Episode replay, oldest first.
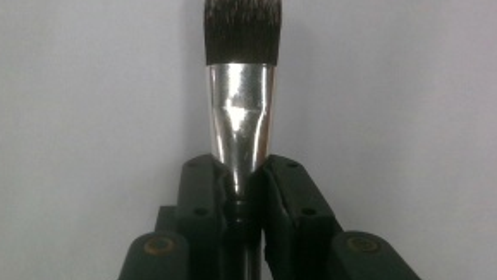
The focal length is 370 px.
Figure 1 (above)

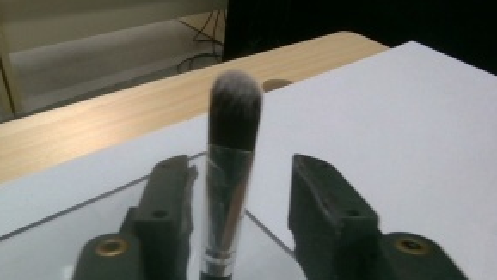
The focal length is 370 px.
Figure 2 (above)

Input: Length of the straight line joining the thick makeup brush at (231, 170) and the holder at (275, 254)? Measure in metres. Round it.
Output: around 0.04 metres
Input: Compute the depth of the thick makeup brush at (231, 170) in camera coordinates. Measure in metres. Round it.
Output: around 0.10 metres
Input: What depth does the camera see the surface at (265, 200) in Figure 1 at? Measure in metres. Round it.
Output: around 0.09 metres
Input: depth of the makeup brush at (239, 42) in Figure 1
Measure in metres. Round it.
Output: around 0.08 metres
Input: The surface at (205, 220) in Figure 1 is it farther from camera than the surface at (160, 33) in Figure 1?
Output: no
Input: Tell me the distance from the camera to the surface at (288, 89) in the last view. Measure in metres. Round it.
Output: around 0.39 metres
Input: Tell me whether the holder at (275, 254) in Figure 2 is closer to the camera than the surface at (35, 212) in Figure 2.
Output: yes
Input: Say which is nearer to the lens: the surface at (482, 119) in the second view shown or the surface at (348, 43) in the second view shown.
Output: the surface at (482, 119) in the second view shown
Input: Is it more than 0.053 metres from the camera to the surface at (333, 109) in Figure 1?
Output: yes
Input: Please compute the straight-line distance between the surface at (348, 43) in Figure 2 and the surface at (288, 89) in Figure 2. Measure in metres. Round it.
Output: around 0.23 metres
